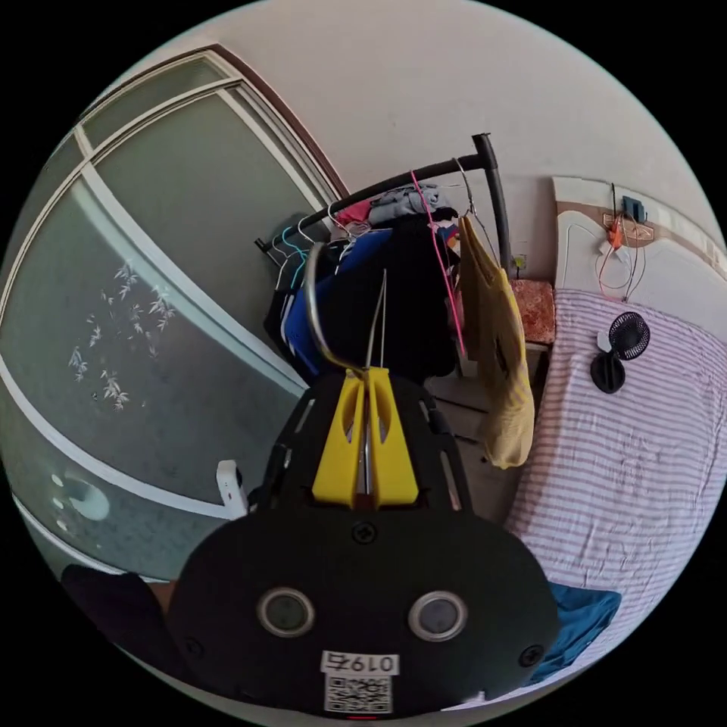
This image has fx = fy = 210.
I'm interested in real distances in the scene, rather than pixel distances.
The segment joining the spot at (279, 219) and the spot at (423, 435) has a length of 108.0 cm.
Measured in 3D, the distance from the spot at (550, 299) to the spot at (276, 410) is 139.3 cm.
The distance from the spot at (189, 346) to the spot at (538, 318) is 139.1 cm.
